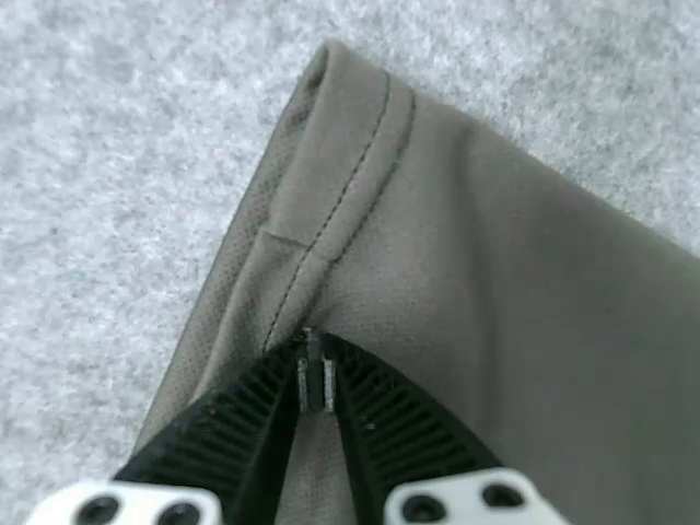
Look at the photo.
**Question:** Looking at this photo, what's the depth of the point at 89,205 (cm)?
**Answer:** 10.9 cm

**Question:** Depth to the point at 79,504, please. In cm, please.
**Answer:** 7.1 cm

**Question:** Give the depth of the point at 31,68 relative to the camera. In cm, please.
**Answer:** 10.3 cm

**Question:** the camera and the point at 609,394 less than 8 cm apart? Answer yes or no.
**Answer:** no

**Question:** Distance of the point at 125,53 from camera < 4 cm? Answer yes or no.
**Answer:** no

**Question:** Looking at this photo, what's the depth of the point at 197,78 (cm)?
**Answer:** 10.7 cm

